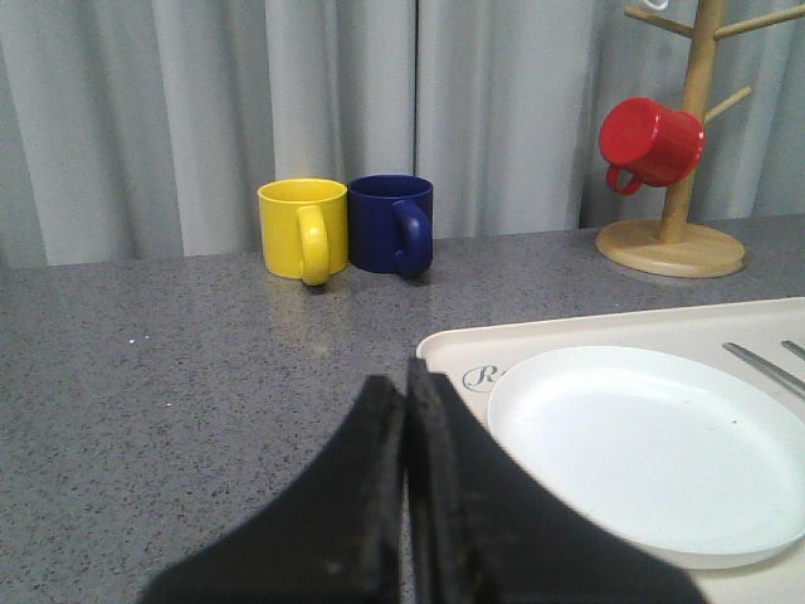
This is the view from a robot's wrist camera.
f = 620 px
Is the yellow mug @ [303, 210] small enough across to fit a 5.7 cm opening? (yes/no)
no
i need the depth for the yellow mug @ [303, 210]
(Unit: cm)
57.8 cm
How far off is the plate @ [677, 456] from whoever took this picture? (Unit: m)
0.369 m
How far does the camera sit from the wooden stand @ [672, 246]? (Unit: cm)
66.0 cm
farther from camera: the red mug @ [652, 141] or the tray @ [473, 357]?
the red mug
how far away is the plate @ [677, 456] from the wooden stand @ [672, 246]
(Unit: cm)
34.5 cm
